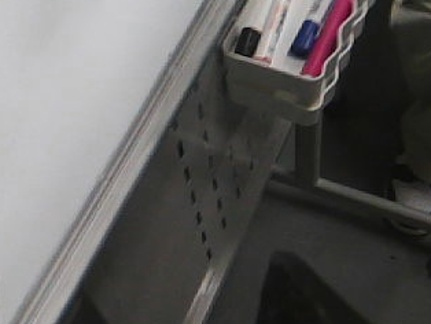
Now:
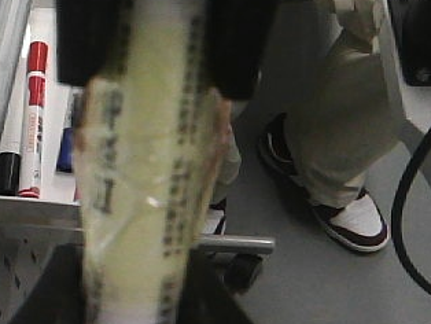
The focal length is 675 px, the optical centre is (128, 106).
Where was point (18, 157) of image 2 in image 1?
[259, 34]
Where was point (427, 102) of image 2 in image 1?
out of view
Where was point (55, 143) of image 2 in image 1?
[294, 30]
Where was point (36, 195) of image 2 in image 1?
[267, 63]
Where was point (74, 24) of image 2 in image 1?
moved
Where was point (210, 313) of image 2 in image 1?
on the gripper
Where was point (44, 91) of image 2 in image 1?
out of view
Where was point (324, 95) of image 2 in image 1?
out of view
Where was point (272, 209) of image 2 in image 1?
out of view
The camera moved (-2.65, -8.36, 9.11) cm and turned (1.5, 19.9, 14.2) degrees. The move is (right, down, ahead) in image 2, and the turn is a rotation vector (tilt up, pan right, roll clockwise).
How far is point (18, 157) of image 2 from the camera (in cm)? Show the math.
Match in image 1: (259, 34)
Lens distortion: small
With the camera's turn undone = (259, 34) rotated by (-1.5, -19.9, -14.2) degrees = (5, 51)
Parallax in y = 51 − 157 = -106 px
Pixels from centre = 51 − 106 = -55 px
Depth = (focal length × move down − pixels from centre × move ahead) / parallax = (675 × (-8.36) − (-55) × 9.11) / (-106) = (-5643 − (-501.05)) / (-106) = -5141.95 / (-106) = 48.5 cm
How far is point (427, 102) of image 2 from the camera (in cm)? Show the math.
Match in image 1: out of view, so can't triangulate
Depth ≈ 44.0 cm
